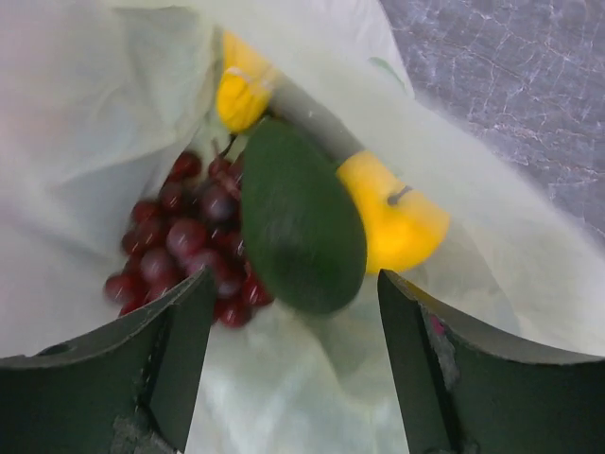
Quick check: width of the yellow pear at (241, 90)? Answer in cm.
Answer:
3.5
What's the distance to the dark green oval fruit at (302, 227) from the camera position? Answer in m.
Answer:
0.166
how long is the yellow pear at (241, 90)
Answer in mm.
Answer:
53
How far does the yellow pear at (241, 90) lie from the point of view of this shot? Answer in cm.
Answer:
23.6
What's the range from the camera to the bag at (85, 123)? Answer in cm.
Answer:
19.4
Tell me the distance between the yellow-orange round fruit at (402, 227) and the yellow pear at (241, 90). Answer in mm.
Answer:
133
